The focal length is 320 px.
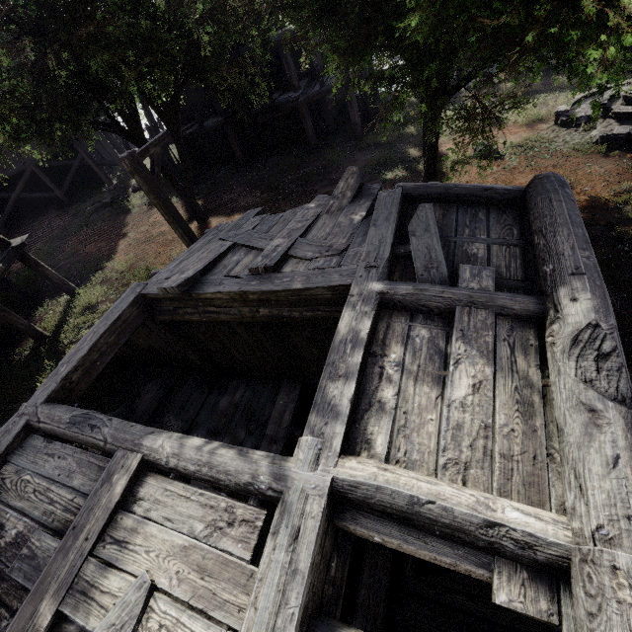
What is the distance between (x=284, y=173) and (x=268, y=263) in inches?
512

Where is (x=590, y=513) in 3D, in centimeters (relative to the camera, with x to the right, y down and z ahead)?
(185, 133, 213)

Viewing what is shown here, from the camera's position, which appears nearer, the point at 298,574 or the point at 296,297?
the point at 298,574

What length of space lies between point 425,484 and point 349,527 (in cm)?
74

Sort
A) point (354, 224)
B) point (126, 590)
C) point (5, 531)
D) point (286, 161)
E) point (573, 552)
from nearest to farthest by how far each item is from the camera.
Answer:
point (573, 552) → point (126, 590) → point (5, 531) → point (354, 224) → point (286, 161)

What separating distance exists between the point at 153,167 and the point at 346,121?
14.5m

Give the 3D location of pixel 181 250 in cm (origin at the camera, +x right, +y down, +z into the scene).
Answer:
(-583, -284, 1366)

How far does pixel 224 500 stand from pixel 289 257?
3.45m

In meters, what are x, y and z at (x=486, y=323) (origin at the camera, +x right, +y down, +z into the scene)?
(1.82, 0.08, 3.38)

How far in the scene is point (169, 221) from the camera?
26.3 ft

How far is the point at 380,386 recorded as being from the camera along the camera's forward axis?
3.24 meters

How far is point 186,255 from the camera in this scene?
669 cm

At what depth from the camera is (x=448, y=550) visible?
7.93ft

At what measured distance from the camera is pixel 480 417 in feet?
9.48

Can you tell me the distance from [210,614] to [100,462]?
85.9 inches

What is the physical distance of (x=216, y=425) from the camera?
282 inches

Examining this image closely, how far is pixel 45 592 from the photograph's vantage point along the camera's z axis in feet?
9.23

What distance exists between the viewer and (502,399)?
9.68 feet

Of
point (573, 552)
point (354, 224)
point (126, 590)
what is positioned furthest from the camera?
point (354, 224)

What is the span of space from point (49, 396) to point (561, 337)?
21.6 ft

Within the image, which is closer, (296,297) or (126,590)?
(126,590)

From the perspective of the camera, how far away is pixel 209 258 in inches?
229

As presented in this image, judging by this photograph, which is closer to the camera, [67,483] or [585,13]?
[585,13]
